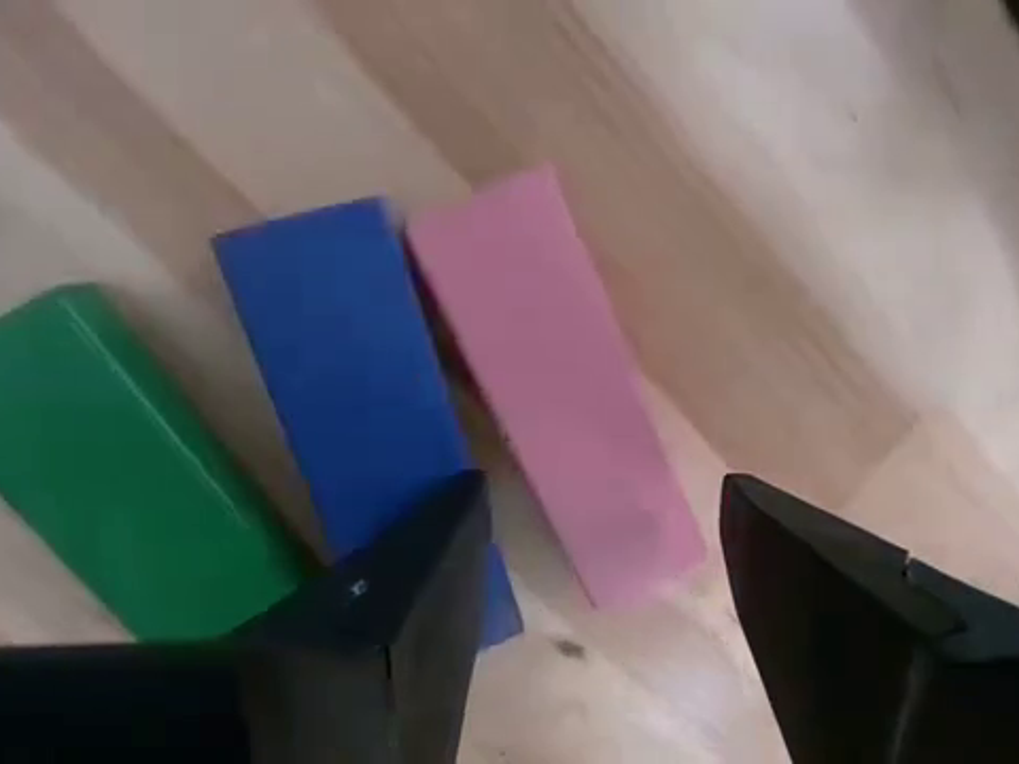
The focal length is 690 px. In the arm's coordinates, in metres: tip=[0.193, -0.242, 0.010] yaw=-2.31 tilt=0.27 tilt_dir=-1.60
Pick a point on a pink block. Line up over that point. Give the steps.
Pink block: pixel (499, 247)
Spot straight below the gripper: (612, 488)
Error right in the picture ≈ -0.018 m
Error up in the picture ≈ 0.039 m
Picture right, in the arm's axes = (cos(yaw), sin(yaw)) = (cos(-2.31), sin(-2.31)) = (-0.674, -0.739)
Picture up, in the arm's axes = (-sin(yaw), cos(yaw)) = (0.739, -0.674)
Move = error right × picture right + error up × picture up = -0.018 × (-0.674, -0.739) + 0.039 × (0.739, -0.674) = (0.041, -0.013) m
Target = tip + move = (0.193, -0.242) + (0.041, -0.013) = (0.234, -0.255) m
Length of the move = √(0.041² + (-0.013)²) = 0.043 m
Already lined up (within 0.02 m)? 0.043 ≥ 0.02, so no
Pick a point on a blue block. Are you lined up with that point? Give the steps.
Blue block: pixel (315, 264)
Spot straight below the gripper: (612, 488)
Error right in the picture ≈ -0.044 m
Error up in the picture ≈ 0.037 m
Picture right, in the arm's axes = (cos(yaw), sin(yaw)) = (cos(-2.31), sin(-2.31)) = (-0.674, -0.739)
Picture up, in the arm's axes = (-sin(yaw), cos(yaw)) = (0.739, -0.674)
Move = error right × picture right + error up × picture up = -0.044 × (-0.674, -0.739) + 0.037 × (0.739, -0.674) = (0.057, 0.008) m
Target = tip + move = (0.193, -0.242) + (0.057, 0.008) = (0.250, -0.234) m
Length of the move = √(0.057² + 0.008²) = 0.058 m
Lined up (within 0.02 m)? 0.058 ≥ 0.02, so no
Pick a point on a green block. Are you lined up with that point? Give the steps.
Green block: pixel (52, 400)
Spot straight below the gripper: (612, 488)
Error right in the picture ≈ -0.081 m
Error up in the picture ≈ 0.018 m
Picture right, in the arm's axes = (cos(yaw), sin(yaw)) = (cos(-2.31), sin(-2.31)) = (-0.674, -0.739)
Picture up, in the arm's axes = (-sin(yaw), cos(yaw)) = (0.739, -0.674)
Move = error right × picture right + error up × picture up = -0.081 × (-0.674, -0.739) + 0.018 × (0.739, -0.674) = (0.068, 0.048) m
Target = tip + move = (0.193, -0.242) + (0.068, 0.048) = (0.261, -0.194) m
Length of the move = √(0.068² + 0.048²) = 0.083 m
Lined up (within 0.02 m)? 0.083 ≥ 0.02, so no
